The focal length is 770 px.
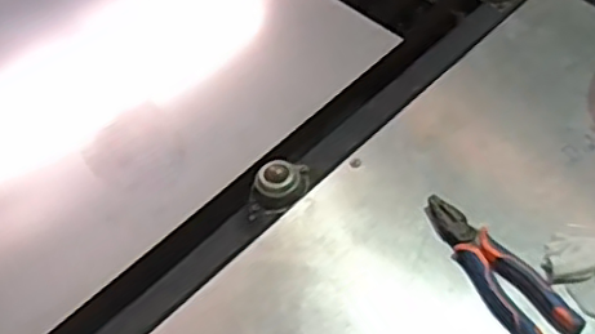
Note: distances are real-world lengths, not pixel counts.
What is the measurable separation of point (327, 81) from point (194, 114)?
0.160 metres

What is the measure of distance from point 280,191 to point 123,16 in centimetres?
36.2

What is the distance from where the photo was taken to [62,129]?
0.915 metres

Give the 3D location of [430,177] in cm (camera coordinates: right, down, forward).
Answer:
(14.6, 1.1, 83.7)

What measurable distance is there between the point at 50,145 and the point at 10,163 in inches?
1.73

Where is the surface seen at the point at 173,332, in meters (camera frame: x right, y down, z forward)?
(-0.113, 0.153, 0.752)

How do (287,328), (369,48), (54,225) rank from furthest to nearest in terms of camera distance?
(369,48) → (54,225) → (287,328)

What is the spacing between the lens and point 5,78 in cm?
97.8

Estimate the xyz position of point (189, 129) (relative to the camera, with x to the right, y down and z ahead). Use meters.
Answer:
(-0.123, -0.044, 0.908)

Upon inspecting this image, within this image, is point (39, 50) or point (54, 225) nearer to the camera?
point (54, 225)

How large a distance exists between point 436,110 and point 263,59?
23.0cm

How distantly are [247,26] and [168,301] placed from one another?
1.256 ft

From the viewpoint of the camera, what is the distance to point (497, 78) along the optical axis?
87.9 cm

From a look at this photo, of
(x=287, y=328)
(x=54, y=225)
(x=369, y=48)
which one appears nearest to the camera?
(x=287, y=328)

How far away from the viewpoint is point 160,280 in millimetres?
821

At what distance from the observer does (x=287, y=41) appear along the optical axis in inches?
38.27

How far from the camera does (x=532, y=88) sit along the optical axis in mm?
875

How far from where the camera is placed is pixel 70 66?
3.219 ft

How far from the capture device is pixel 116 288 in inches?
32.49

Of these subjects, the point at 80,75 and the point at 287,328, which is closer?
the point at 287,328

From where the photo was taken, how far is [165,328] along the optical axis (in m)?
0.755

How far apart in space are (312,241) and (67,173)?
272 mm
